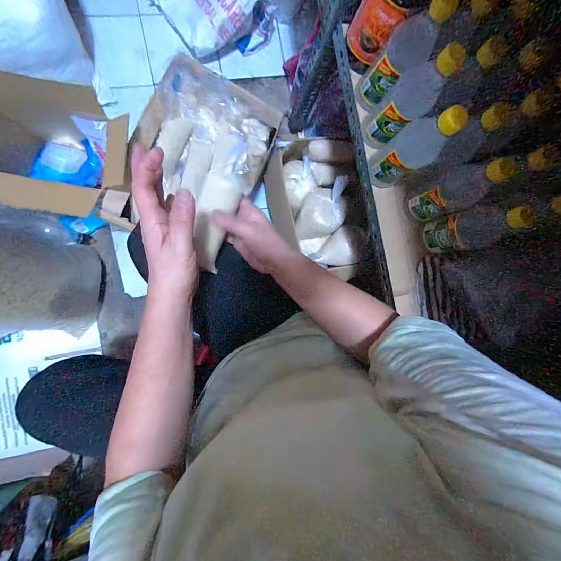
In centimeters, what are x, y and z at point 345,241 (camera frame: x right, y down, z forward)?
(16.8, -10.2, 68.8)

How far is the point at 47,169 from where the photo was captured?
2.263 ft

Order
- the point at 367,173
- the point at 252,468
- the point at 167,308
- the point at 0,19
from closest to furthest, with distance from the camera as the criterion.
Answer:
the point at 252,468, the point at 167,308, the point at 367,173, the point at 0,19

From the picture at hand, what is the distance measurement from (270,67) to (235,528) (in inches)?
42.00

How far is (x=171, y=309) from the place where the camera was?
0.900 feet

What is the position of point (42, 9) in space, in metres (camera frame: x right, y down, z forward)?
(-0.502, -0.570, 0.557)

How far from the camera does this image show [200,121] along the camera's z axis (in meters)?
0.65

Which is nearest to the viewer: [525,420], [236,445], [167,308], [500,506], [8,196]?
[500,506]

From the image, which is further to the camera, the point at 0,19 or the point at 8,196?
the point at 8,196

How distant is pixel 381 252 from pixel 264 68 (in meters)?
0.76

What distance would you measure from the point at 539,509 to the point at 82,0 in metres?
1.26

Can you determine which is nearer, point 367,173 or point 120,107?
point 367,173

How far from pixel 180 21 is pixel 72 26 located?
27.0 cm

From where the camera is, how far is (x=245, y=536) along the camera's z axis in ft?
0.57

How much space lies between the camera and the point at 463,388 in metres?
0.19

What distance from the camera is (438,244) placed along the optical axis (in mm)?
449

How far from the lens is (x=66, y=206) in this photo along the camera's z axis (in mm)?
800

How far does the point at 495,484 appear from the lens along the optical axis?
130 mm

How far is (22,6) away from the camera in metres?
0.53

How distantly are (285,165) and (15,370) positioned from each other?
939 millimetres

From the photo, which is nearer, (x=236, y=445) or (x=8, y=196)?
(x=236, y=445)

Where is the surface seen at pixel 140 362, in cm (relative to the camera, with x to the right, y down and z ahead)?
(-14.5, 8.4, 27.3)

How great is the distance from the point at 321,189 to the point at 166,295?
1.862 feet
